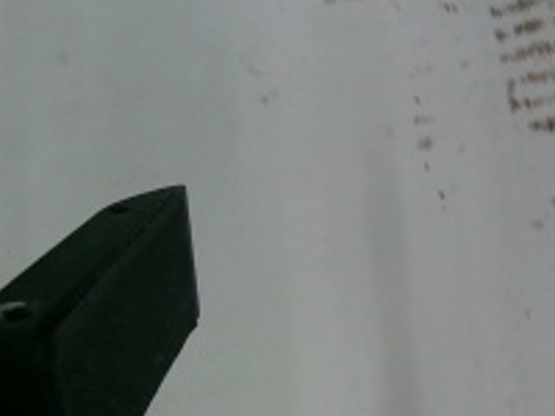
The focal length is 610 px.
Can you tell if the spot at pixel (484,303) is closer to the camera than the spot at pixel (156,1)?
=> yes
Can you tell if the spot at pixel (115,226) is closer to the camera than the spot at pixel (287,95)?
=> yes
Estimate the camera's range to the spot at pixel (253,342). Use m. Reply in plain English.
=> About 0.241 meters.
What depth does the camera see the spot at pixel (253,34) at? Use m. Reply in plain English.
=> The spot at pixel (253,34) sits about 0.261 meters away.
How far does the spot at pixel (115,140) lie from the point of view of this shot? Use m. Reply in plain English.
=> Maybe 0.260 meters.
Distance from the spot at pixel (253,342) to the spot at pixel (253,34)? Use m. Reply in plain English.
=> It comes to 0.127 meters.
